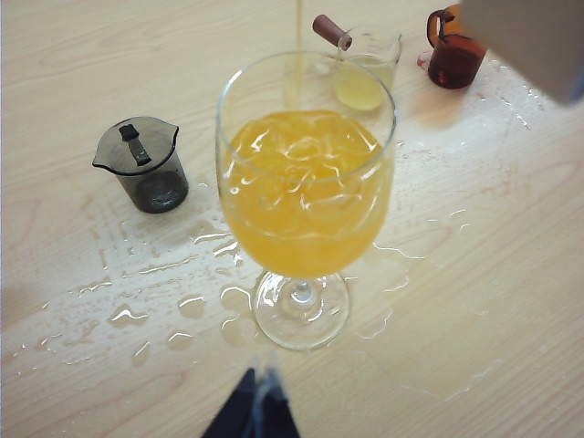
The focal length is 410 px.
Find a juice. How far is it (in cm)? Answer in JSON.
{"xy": [305, 196], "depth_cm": 16.0}
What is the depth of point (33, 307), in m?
0.316
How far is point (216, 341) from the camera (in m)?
0.304
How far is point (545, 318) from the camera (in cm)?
31.3
